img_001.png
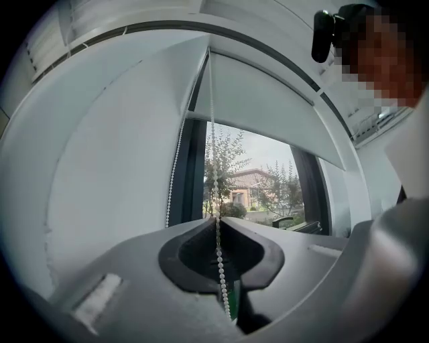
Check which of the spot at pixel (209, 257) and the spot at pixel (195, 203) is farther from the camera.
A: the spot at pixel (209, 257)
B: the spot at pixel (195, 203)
B
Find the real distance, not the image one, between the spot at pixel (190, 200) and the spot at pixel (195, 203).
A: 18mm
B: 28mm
A
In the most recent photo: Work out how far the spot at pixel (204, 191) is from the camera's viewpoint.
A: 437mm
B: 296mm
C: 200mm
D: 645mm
B
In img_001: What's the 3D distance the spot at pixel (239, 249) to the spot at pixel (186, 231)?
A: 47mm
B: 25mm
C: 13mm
A
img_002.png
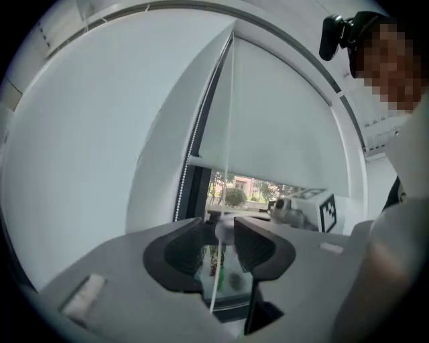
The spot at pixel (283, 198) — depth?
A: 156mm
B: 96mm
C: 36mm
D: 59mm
A
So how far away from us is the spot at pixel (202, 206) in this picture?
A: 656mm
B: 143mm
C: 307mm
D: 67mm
C
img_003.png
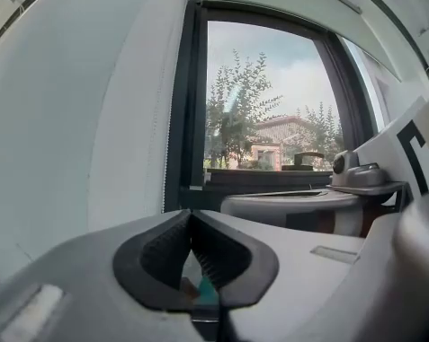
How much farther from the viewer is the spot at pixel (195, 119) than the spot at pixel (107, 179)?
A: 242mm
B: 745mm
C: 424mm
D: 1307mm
A
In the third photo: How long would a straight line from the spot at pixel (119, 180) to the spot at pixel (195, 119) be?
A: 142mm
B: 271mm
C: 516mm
B
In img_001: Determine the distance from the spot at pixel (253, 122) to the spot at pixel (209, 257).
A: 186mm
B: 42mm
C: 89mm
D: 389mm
D
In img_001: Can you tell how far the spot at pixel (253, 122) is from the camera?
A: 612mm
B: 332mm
B
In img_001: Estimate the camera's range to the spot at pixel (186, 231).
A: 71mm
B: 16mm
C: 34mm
A
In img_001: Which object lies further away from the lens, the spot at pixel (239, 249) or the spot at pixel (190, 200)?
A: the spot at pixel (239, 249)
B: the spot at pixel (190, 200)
B
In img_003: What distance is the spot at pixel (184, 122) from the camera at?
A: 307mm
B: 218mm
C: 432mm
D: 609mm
A
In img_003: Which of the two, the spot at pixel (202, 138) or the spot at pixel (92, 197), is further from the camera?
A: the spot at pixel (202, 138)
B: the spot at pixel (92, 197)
A
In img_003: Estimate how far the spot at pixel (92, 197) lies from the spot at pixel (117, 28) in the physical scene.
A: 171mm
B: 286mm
A
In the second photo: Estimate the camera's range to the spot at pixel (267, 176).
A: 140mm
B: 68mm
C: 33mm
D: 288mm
D
